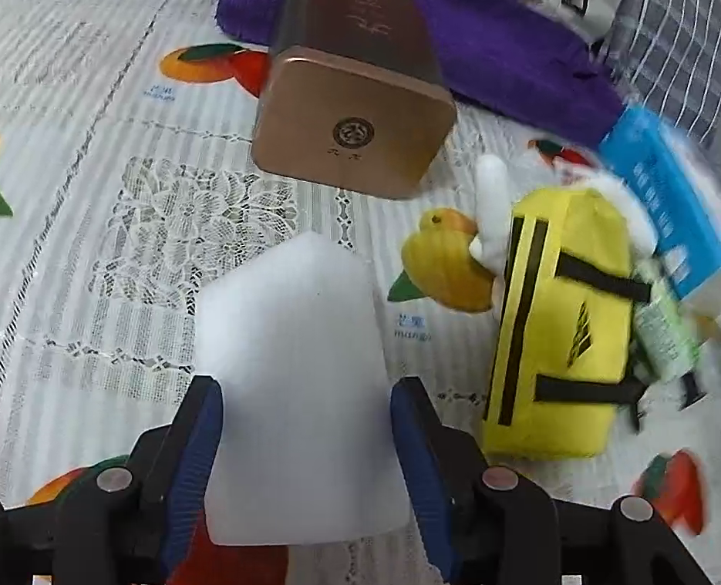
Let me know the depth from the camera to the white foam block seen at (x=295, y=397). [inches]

4.6

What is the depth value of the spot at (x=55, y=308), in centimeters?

14.1

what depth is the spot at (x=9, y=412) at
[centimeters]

11.6

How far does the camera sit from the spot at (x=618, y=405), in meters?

0.182

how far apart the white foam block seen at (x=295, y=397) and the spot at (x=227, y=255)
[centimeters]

8.2

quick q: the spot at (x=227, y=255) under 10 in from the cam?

yes

